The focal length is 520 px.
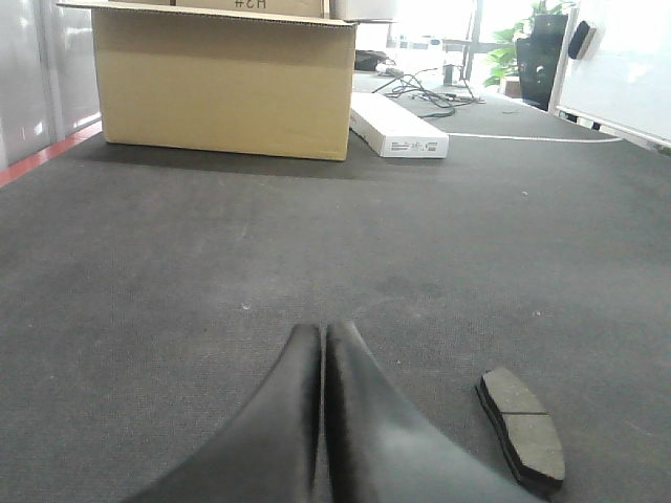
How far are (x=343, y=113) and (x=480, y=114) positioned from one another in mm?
859

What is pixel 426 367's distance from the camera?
1.354ft

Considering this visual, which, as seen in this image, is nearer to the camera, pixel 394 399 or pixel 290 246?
pixel 394 399

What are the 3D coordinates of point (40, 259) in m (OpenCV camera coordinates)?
(-0.292, 0.031, 0.545)

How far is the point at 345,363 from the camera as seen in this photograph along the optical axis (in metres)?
0.10

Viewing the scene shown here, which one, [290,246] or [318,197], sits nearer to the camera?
[290,246]

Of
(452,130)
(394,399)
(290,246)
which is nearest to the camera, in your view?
(394,399)

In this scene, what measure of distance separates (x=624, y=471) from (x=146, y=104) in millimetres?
890

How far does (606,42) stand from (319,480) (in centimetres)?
165.1

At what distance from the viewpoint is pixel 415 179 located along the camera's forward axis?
0.91m

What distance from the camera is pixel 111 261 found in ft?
1.80

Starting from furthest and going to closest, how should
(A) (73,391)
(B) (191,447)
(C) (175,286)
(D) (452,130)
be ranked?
(D) (452,130)
(C) (175,286)
(A) (73,391)
(B) (191,447)

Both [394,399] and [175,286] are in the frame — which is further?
[175,286]

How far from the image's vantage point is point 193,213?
693mm

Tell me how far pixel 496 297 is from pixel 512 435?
214 millimetres

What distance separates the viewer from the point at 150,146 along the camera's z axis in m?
1.00

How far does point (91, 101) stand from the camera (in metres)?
1.18

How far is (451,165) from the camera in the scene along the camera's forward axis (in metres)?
1.03

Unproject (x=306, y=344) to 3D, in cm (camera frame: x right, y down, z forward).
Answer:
(-0.3, 2.4, 10.7)

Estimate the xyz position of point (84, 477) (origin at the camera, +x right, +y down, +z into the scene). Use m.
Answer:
(-0.138, 0.145, 0.305)

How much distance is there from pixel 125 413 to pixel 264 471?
32.1cm

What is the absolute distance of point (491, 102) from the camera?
194.5 cm

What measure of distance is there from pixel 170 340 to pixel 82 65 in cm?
92.5
